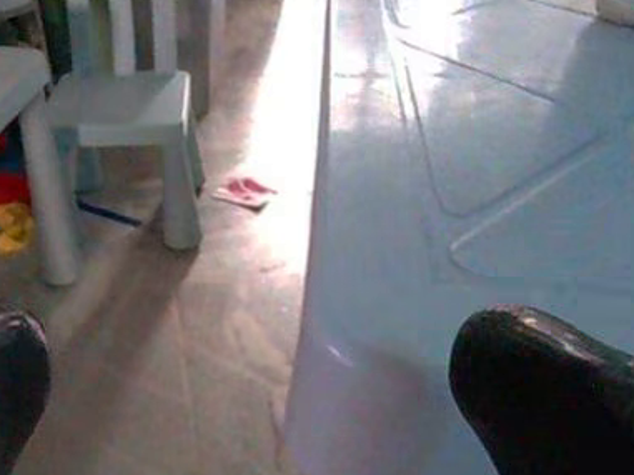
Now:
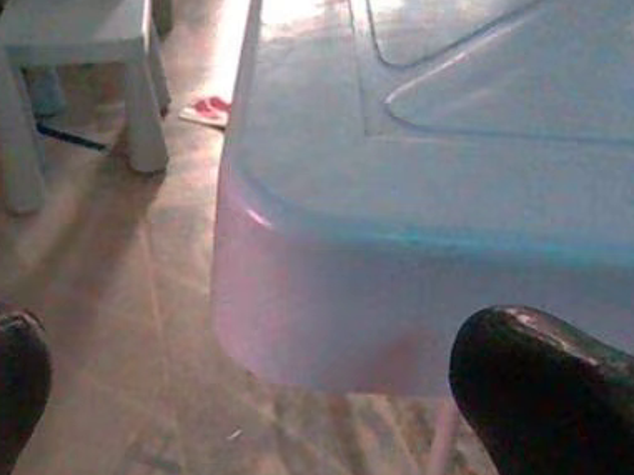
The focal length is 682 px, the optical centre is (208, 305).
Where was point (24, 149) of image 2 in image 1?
[64, 224]
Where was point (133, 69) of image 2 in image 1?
[172, 152]
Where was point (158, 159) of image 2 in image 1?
[192, 237]
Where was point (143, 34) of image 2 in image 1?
[183, 120]
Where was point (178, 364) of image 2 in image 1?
[207, 441]
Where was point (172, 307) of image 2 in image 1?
[202, 384]
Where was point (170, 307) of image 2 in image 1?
[200, 384]
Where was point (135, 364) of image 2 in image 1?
[164, 439]
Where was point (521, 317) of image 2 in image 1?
on the gripper
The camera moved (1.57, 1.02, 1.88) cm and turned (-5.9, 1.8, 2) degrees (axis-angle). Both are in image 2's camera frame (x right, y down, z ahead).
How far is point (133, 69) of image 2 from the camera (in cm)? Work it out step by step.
In image 1: (172, 152)
Lens distortion: small
With the camera's turn undone = (172, 152) rotated by (5.9, -1.8, -2) degrees = (142, 78)
Disparity in x = 142 - 133 = 9 px, too small to triangulate
Estimated depth: about 121.3 cm
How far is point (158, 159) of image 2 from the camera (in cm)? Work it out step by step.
In image 1: (192, 237)
Lens distortion: small
With the camera's turn undone = (192, 237) rotated by (5.9, -1.8, -2) degrees = (166, 166)
Disparity in x = 166 - 158 = 8 px, too small to triangulate
Estimated depth: about 134.3 cm
